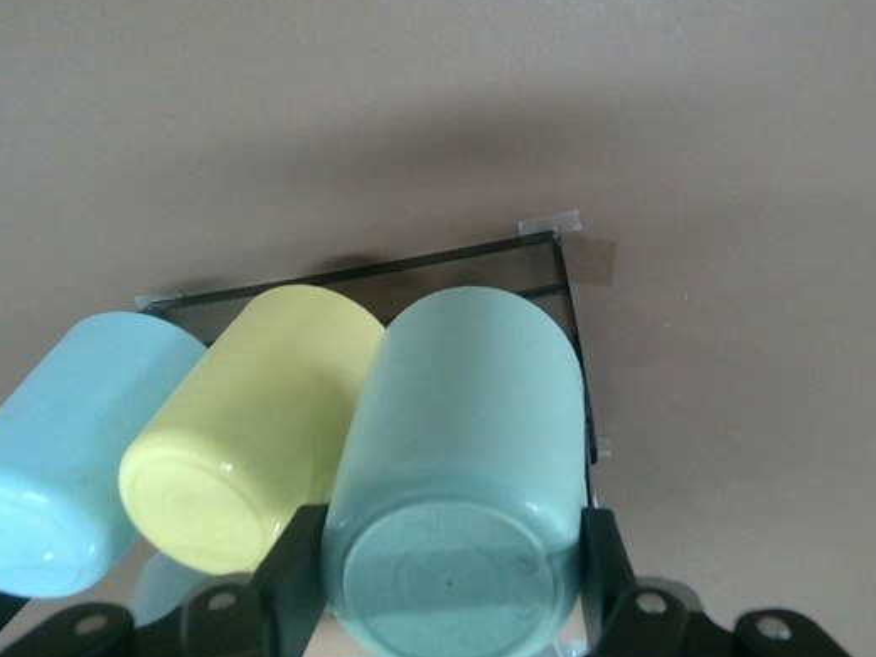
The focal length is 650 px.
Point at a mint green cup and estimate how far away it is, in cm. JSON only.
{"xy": [455, 475], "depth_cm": 13.2}
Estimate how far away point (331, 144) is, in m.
0.310
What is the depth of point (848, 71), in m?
0.288
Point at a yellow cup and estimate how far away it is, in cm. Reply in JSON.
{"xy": [255, 427], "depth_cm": 19.1}
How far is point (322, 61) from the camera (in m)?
0.296
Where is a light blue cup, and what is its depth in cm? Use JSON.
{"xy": [59, 452], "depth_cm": 20.1}
